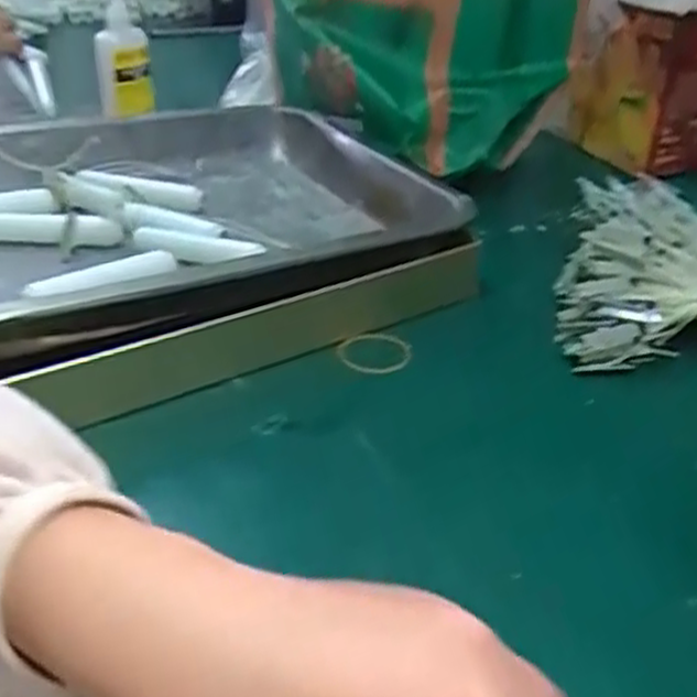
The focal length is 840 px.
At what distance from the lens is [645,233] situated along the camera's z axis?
0.519 metres

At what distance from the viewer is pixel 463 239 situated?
1.792ft

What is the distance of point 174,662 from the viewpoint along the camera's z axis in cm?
20.4

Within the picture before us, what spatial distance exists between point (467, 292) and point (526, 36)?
279mm

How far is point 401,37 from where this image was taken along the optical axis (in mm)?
723

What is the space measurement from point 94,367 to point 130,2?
3.377 feet

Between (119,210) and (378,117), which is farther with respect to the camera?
(378,117)

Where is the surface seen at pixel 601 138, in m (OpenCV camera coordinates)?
(0.248, -0.206, 0.810)

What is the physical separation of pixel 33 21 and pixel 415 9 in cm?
63.4

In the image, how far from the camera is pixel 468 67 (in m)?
0.702

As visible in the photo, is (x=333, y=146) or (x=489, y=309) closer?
(x=489, y=309)

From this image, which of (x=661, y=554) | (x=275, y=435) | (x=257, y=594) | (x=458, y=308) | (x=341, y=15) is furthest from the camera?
(x=341, y=15)

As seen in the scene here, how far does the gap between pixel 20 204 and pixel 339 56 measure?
0.286m

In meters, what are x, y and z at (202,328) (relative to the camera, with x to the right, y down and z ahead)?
(-0.080, -0.011, 0.459)

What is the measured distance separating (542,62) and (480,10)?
0.072 metres

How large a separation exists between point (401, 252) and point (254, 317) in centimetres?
10.4

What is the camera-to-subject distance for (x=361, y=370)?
502 mm

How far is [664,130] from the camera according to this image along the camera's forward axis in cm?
74.0

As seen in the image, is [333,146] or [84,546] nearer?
[84,546]

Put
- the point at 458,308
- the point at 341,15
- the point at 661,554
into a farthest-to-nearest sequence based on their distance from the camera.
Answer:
the point at 341,15
the point at 458,308
the point at 661,554

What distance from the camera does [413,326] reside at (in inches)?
21.52

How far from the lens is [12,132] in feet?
2.049

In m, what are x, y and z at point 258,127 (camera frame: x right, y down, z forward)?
(-0.075, -0.185, 0.701)
